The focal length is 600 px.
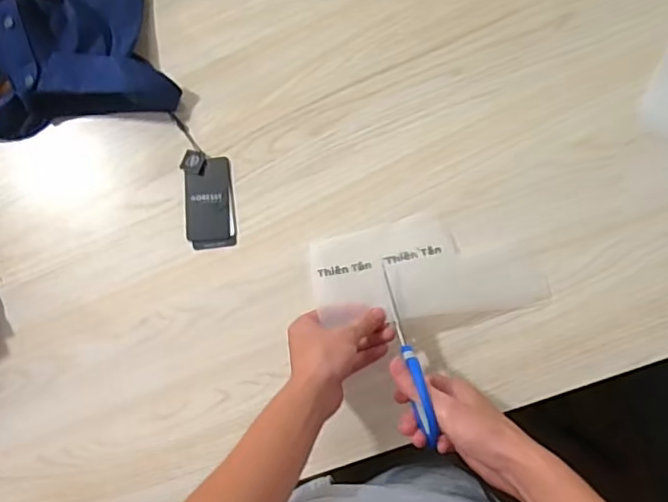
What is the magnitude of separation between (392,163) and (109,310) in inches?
13.64

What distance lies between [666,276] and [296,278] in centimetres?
35.8

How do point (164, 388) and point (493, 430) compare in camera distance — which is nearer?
point (493, 430)

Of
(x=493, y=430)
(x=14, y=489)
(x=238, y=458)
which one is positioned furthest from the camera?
(x=14, y=489)

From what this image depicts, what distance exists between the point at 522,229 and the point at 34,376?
0.554 m

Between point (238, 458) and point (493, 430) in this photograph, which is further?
point (493, 430)

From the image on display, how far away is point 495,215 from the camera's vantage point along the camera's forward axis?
64.9 centimetres

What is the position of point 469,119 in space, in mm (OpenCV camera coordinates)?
(132, -130, 655)

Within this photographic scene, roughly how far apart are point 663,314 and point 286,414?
39.4 cm

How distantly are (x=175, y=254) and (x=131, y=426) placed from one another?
0.645ft

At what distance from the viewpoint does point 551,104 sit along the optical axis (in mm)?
658

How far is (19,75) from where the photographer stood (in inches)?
24.10

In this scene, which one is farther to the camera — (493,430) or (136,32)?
(136,32)

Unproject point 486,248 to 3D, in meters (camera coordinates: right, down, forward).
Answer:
(0.150, 0.001, 0.644)

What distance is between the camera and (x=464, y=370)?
0.633 m

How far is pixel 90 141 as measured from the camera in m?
0.658

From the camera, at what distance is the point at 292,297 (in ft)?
2.069

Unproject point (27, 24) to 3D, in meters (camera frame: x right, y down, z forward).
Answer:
(-0.323, -0.237, 0.614)

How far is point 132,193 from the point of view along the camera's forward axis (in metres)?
0.652

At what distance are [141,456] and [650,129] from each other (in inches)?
24.21

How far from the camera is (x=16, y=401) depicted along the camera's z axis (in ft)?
2.073

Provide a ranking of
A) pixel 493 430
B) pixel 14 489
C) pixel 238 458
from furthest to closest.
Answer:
pixel 14 489 > pixel 493 430 > pixel 238 458

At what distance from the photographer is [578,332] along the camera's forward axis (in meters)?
0.635
